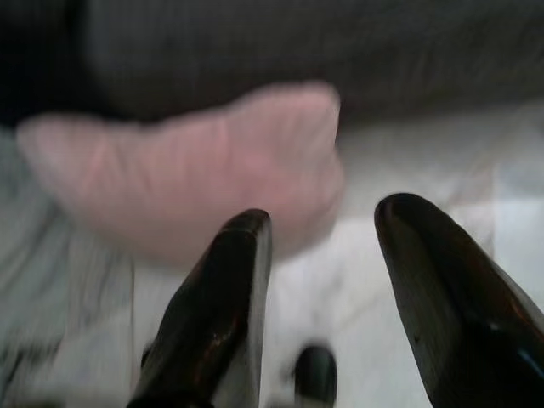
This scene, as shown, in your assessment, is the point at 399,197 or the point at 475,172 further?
the point at 475,172

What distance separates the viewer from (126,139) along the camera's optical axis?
42.0cm

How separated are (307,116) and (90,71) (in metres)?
0.25

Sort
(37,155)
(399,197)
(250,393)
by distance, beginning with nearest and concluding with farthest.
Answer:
(250,393)
(399,197)
(37,155)

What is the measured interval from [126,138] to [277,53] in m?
0.21

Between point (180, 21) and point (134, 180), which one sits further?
point (134, 180)

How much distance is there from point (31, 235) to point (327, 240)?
0.69 metres

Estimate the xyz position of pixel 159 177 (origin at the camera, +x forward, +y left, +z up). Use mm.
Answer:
(436, 140, 26)

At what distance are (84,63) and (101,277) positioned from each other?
1.663 ft

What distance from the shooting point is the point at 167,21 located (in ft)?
1.10

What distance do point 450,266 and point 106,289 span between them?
783 mm

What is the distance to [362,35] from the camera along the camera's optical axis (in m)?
0.38

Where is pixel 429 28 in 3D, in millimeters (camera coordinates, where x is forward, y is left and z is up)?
(384, -179, 190)

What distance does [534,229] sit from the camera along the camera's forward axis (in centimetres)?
60.8

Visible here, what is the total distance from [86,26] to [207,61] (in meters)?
0.12

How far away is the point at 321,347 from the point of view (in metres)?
0.60

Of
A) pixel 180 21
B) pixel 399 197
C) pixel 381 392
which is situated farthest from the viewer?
pixel 381 392

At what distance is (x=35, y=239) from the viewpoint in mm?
808

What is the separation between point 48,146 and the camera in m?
0.42

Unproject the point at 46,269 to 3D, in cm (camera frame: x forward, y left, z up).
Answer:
(78.5, 50.9, -16.4)

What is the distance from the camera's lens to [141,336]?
67.3cm

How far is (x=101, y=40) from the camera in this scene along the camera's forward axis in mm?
350

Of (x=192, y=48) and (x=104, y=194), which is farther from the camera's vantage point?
(x=104, y=194)
